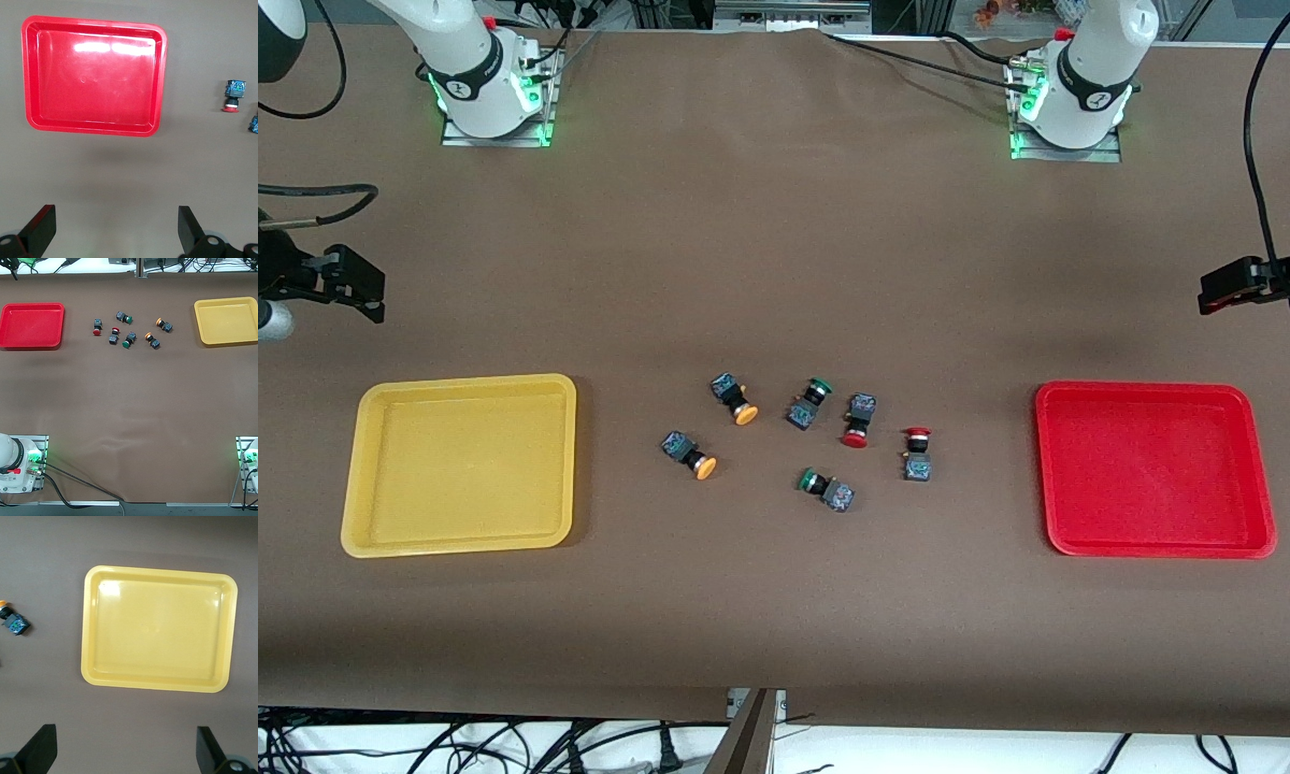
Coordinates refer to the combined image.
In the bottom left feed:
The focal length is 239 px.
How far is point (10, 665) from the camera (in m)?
0.566
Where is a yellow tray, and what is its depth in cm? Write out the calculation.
Location: (159, 628)
Edges: (82, 624), (233, 634)
Apparent size = sqrt((233 - 82)^2 + (634 - 624)^2) = 151 px
True size: about 34.1 cm
Depth = focal length * true size / apparent size = 239 * 34.1 / 151 = 54.0 cm
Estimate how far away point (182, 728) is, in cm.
57.8
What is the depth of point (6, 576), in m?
0.544
